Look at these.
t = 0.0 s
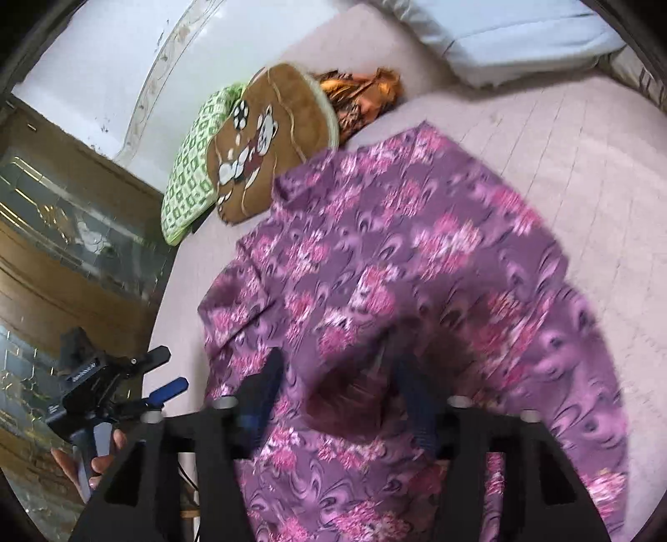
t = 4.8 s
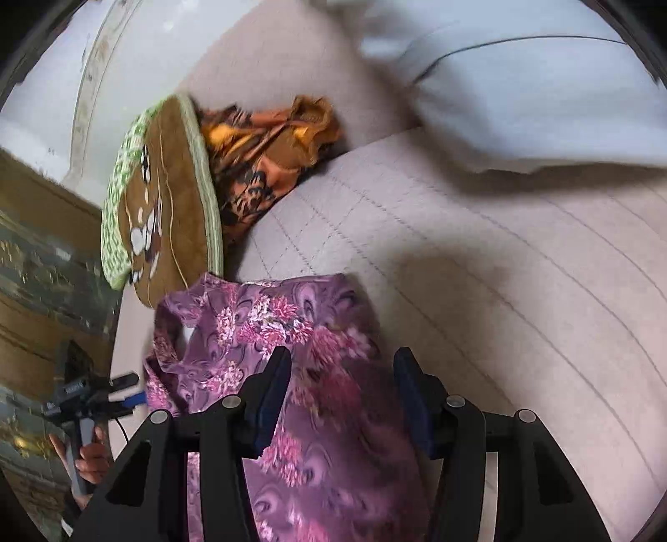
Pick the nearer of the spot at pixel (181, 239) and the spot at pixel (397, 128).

The spot at pixel (397, 128), by the look of it.

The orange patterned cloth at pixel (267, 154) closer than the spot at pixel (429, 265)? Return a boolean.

False

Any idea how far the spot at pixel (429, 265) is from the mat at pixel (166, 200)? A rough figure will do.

Looks like 283 millimetres.

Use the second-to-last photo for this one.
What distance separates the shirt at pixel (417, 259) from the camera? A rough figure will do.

Looks like 210 millimetres.

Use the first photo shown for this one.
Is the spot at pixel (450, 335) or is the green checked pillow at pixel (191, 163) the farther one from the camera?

The green checked pillow at pixel (191, 163) is more distant.

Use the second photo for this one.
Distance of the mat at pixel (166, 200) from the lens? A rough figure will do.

It's roughly 238 millimetres from the lens.

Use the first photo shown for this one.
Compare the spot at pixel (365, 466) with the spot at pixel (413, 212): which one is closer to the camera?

The spot at pixel (365, 466).

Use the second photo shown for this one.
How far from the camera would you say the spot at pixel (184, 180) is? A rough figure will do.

213 millimetres or so.

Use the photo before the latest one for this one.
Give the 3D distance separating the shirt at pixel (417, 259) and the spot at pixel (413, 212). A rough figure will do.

52 millimetres

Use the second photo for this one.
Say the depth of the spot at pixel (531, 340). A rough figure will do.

It's 89 millimetres away.

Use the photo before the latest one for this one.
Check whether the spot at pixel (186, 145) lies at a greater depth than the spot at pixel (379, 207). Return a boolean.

True

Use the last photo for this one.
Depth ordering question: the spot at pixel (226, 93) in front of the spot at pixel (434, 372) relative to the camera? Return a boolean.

False

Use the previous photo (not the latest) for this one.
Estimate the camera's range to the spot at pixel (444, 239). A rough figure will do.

It's about 199 millimetres away.

